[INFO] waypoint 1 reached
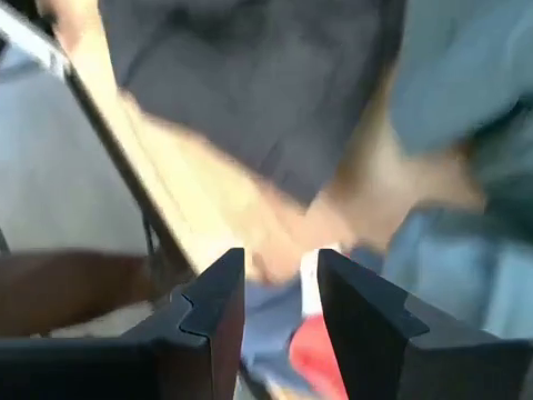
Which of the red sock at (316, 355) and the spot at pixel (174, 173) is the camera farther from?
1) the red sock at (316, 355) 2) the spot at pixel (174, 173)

2

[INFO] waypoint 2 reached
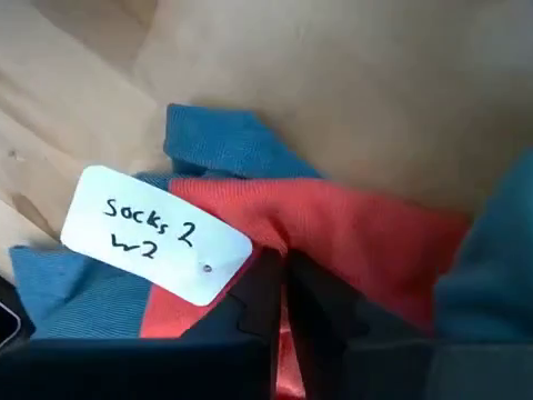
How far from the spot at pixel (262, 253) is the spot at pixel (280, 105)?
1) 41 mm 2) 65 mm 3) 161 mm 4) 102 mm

1

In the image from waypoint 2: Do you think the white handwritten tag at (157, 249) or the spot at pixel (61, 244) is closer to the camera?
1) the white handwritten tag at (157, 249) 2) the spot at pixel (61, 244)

1

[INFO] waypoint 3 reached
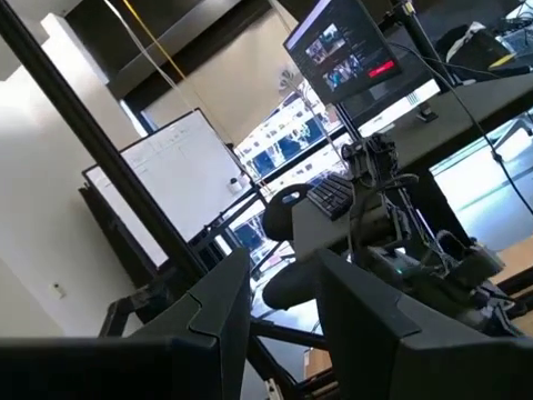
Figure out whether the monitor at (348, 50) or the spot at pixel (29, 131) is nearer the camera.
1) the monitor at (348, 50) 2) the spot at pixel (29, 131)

1

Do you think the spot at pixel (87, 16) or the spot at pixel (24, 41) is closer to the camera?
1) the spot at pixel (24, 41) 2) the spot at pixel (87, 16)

1

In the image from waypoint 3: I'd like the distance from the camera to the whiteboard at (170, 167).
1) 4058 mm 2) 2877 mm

2

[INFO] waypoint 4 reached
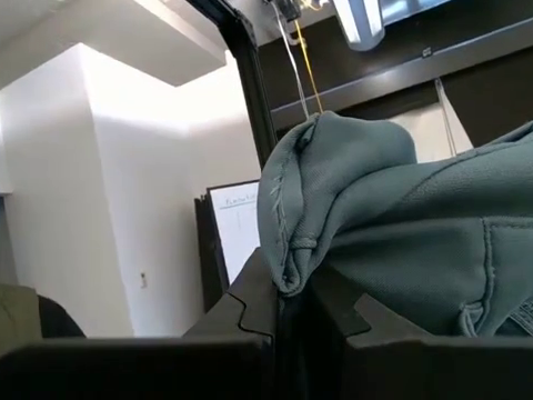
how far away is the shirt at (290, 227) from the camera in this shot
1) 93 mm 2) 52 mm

1

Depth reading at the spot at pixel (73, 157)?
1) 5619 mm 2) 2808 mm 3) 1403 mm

2

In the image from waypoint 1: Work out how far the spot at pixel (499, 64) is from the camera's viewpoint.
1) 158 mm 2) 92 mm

1

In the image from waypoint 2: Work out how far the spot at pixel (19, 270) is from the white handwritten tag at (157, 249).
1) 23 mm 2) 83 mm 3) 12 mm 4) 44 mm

2

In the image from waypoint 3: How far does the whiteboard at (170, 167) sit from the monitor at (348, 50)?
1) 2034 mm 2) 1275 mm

1

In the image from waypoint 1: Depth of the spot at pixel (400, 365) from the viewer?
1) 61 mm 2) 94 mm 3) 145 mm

1

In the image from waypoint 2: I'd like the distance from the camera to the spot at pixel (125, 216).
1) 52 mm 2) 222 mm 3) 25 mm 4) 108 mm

4

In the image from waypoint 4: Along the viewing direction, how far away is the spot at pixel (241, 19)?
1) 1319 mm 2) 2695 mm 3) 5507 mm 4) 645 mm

4

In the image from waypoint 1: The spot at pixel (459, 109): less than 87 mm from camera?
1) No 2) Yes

1

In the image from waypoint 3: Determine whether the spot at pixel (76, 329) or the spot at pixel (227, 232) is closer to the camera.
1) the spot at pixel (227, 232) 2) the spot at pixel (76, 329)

2

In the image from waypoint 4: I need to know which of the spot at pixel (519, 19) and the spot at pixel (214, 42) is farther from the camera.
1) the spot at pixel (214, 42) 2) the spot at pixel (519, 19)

1

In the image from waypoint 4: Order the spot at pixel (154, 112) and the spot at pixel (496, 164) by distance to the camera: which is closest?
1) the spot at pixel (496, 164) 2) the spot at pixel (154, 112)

1

